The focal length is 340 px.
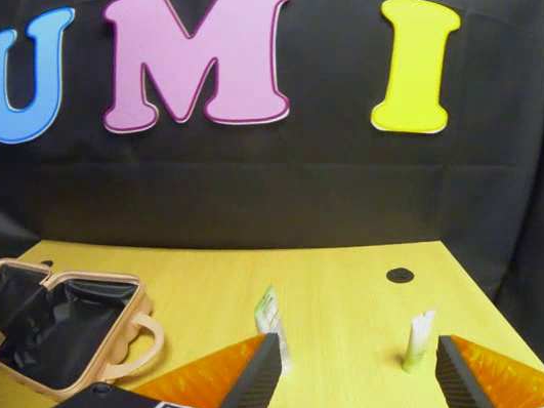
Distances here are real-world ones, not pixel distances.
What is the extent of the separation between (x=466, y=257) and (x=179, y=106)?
751 millimetres

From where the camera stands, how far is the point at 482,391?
0.250ft

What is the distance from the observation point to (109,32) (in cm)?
49.2

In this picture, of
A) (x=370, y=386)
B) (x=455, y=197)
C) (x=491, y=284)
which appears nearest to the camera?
(x=370, y=386)

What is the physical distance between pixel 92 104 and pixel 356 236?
63.6 centimetres

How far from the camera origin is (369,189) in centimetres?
63.7

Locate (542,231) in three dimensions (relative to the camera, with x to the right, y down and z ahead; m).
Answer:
(0.646, 0.082, 0.602)

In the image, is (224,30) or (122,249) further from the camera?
(122,249)

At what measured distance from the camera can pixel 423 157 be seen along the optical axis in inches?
23.68

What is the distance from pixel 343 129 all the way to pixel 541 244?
0.590m

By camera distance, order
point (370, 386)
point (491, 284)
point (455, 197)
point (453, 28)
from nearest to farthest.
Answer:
point (370, 386) < point (453, 28) < point (455, 197) < point (491, 284)

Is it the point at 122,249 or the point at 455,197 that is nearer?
the point at 455,197

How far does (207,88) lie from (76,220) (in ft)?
1.638

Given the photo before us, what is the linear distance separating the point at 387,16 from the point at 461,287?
0.590 m

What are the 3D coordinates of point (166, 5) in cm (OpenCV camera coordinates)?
(-21.8, -39.0, 47.3)

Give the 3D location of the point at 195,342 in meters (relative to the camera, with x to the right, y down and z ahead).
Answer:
(-0.130, 0.238, 0.462)

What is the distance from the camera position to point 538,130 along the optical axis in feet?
1.827

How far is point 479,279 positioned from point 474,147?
0.416m

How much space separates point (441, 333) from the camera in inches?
16.39

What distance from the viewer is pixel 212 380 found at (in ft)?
0.343

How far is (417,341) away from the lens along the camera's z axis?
32.1 centimetres

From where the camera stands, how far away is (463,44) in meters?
0.495

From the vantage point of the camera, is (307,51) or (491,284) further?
(491,284)
